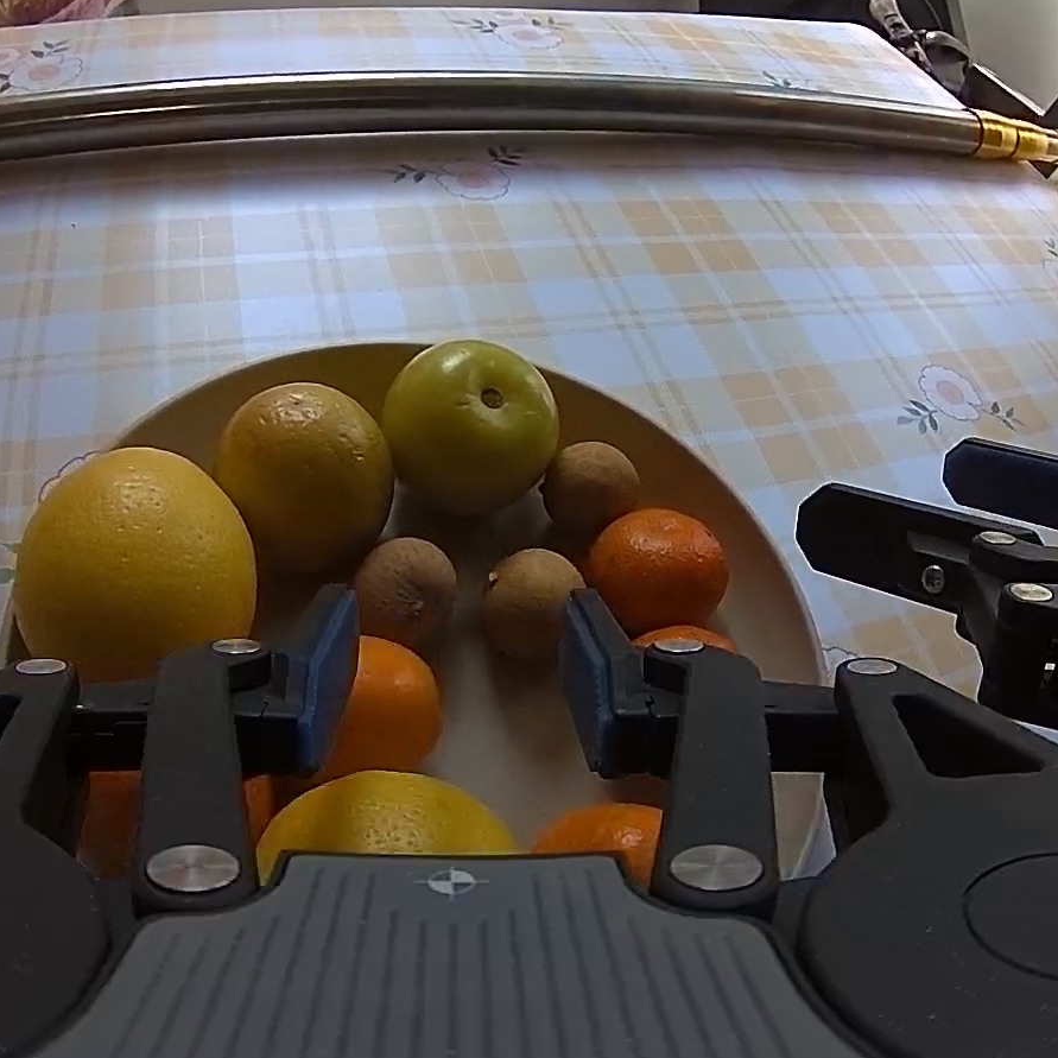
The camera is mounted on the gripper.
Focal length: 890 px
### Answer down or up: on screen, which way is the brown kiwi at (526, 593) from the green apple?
down

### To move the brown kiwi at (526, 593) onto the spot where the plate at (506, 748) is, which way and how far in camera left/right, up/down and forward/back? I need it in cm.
left by 0.5 cm, then down by 3.8 cm, then back by 0.6 cm

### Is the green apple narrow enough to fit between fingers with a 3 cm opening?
no

